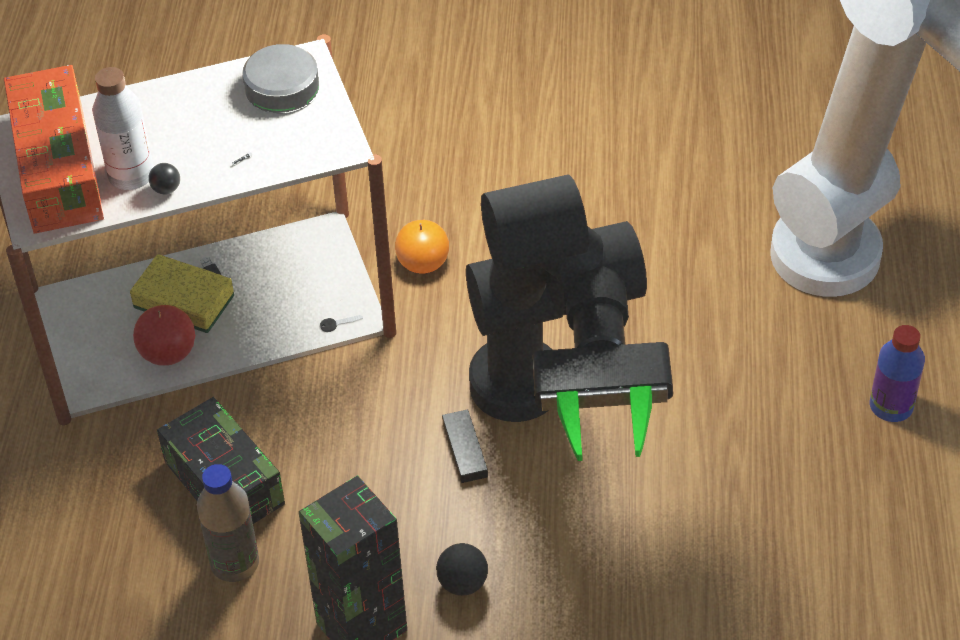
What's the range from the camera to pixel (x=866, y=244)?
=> 8 feet
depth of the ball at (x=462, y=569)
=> 7 feet
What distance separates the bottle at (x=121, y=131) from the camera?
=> 7 feet
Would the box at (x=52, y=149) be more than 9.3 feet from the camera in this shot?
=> no
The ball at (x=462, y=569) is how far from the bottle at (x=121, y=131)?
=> 2 feet
